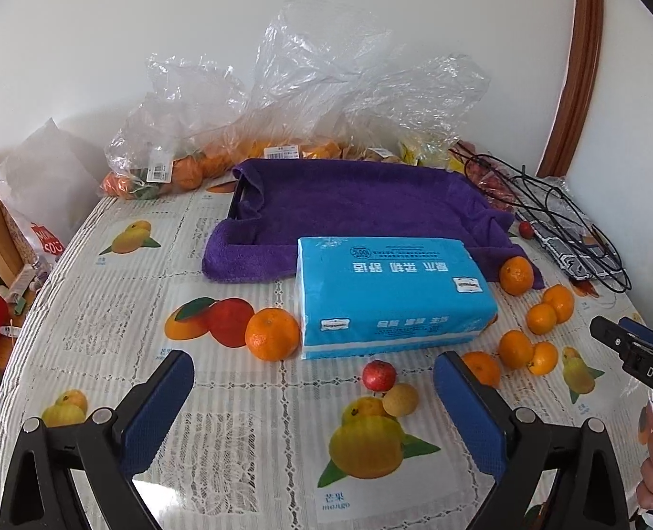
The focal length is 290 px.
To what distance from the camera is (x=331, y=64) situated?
24.2cm

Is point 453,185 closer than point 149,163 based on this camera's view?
No

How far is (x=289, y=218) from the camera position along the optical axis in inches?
13.73

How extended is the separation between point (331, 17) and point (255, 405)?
0.445m

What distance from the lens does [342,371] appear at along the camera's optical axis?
216mm

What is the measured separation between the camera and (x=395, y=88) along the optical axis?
33.7 centimetres

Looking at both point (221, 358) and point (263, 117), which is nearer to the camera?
point (221, 358)

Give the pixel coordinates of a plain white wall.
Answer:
(138, 35)

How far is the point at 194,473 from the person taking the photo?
0.142m

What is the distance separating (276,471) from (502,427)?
149mm

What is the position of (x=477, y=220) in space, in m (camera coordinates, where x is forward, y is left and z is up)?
(0.360, -0.205, 0.061)

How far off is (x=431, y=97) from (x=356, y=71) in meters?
0.129

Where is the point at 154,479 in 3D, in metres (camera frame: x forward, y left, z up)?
(0.131, 0.113, -0.143)

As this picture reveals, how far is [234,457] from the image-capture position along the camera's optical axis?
0.156m

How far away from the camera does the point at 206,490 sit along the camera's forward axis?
13.4cm

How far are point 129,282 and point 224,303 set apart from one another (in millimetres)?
115

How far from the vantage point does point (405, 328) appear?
7.97 inches
